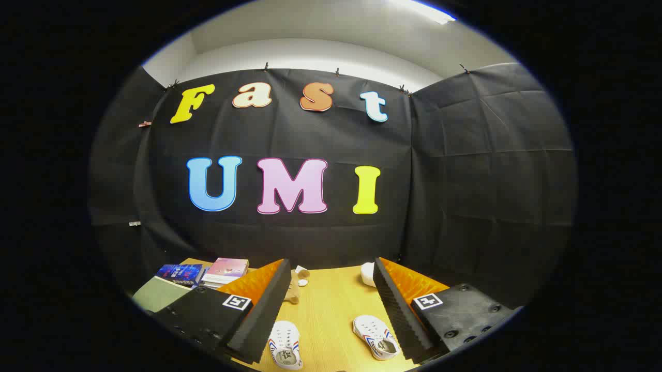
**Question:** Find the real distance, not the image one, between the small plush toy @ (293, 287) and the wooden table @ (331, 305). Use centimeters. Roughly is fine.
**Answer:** A straight line from the small plush toy @ (293, 287) to the wooden table @ (331, 305) would be 16 cm long.

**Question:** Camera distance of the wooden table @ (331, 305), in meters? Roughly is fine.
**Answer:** Measured from the camera, the wooden table @ (331, 305) is 0.48 m away.

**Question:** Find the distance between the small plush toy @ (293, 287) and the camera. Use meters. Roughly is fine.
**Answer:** In this image, the depth of the small plush toy @ (293, 287) is roughly 0.52 m.

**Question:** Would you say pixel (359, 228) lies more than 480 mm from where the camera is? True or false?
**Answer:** True.

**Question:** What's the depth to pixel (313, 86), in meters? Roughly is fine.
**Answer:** The z-distance from the camera to pixel (313, 86) is 0.82 m.

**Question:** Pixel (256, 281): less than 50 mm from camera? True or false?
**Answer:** False.

